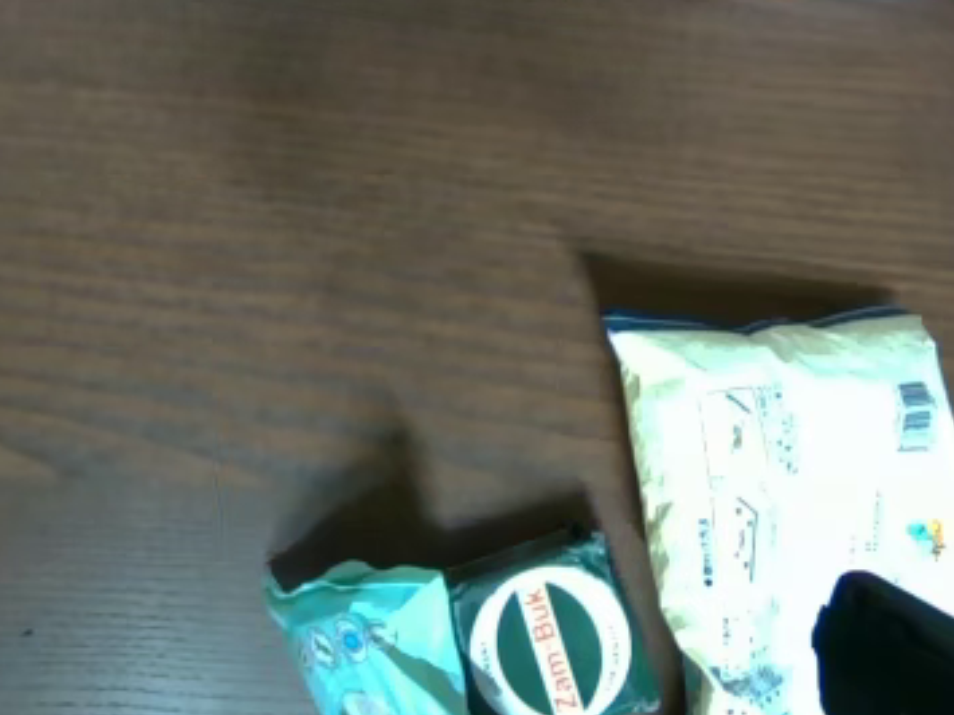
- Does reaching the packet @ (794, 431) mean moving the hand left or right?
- right
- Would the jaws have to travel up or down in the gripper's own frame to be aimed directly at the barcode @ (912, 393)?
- down
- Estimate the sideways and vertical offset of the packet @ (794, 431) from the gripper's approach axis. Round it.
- 13 cm to the right, then 8 cm down
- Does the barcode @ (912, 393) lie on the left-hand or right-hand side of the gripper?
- right
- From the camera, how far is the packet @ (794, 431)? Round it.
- approximately 28 cm
